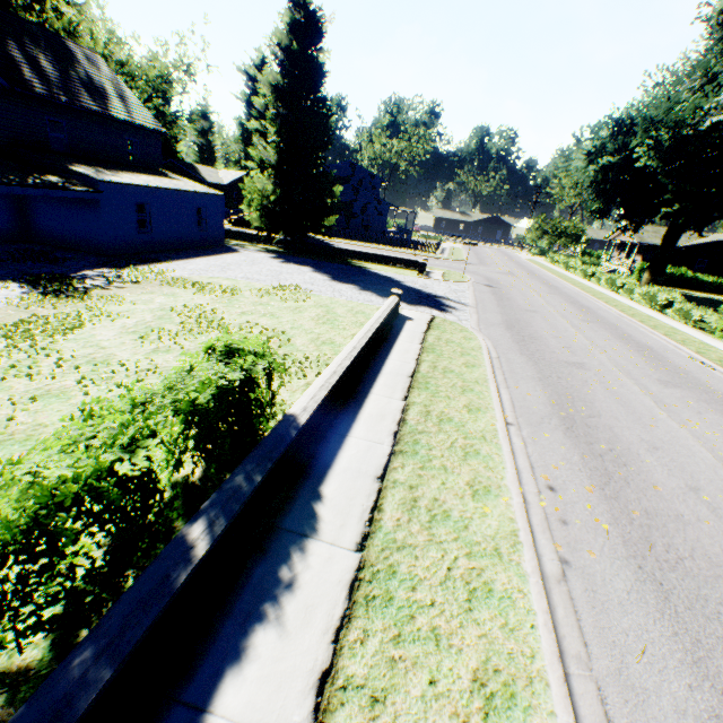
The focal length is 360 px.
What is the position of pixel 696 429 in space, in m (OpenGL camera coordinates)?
(8.09, -1.65, -8.73)

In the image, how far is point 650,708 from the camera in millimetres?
3312

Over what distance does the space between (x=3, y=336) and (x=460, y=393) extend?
1078 cm

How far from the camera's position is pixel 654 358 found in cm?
1400

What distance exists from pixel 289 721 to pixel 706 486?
788 centimetres

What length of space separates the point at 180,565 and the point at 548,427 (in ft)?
24.3

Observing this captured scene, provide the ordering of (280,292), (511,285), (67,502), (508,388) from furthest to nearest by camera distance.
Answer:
(511,285) → (280,292) → (508,388) → (67,502)

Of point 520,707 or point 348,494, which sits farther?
point 348,494

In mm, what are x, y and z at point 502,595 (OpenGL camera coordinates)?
(1562, -2604, -4016)

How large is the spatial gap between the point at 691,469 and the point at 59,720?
31.6 ft

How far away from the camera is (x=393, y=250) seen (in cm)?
3975

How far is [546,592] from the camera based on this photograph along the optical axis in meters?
4.26

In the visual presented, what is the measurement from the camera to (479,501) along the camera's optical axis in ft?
17.6

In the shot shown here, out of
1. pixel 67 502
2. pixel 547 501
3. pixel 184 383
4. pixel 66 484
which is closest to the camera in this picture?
pixel 67 502

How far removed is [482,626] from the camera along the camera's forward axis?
3.68 meters

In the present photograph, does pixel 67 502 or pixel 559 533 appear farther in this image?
pixel 559 533

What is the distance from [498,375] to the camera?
10320mm

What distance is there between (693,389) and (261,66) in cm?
7376

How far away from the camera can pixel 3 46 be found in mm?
18188

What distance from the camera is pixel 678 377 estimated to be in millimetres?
12219

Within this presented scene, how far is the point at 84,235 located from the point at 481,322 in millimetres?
19896

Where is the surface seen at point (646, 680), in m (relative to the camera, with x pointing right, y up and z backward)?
(2.78, -3.11, -3.53)

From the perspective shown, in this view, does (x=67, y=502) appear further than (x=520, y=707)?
No
